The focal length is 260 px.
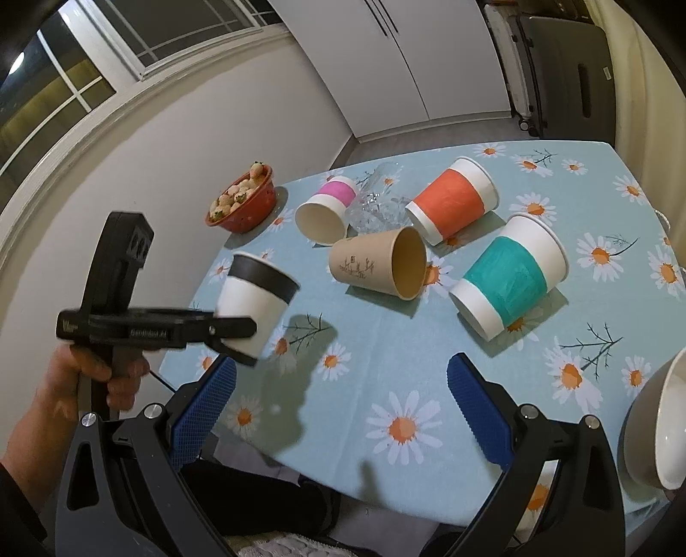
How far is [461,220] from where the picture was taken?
9.81 inches

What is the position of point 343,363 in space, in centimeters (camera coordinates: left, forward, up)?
(-0.4, 25.6, -7.9)

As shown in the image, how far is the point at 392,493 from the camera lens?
16.0 centimetres

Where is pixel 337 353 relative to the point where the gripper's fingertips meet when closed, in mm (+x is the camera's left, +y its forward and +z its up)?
(3, 137, -34)

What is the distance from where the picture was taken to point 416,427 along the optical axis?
7.37 inches

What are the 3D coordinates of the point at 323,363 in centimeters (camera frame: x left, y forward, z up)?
(1.7, 26.7, -8.1)

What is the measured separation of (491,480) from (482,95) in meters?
1.601

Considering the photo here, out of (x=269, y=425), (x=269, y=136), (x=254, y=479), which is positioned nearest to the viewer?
(x=269, y=425)

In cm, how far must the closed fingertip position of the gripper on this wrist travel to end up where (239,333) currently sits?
11.3

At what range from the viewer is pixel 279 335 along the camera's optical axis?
0.320m

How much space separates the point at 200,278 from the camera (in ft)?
2.538

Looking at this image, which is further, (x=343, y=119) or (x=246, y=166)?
(x=343, y=119)

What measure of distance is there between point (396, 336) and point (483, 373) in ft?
0.301

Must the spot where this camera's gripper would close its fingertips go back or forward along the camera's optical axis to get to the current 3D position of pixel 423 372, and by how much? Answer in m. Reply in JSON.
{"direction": "forward", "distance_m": 0.084}

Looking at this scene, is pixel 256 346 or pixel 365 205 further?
pixel 365 205

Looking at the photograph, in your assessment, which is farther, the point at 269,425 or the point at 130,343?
the point at 269,425

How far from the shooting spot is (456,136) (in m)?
1.150

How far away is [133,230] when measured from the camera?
0.532 feet

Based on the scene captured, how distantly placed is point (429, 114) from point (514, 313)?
152.4 cm

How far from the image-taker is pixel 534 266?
154 mm

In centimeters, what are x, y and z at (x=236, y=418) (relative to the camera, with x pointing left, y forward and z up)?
(12.5, 27.4, -16.2)

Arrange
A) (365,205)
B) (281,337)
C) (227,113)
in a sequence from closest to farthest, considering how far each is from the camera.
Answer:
(365,205) → (281,337) → (227,113)

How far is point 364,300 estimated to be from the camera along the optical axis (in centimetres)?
29.0

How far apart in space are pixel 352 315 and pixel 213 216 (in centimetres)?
38.6

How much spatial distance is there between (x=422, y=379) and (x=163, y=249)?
77.3 cm

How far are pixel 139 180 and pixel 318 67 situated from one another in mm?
1216

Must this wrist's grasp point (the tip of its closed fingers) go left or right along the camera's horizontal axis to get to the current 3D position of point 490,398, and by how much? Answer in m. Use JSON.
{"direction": "right", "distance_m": 0.050}
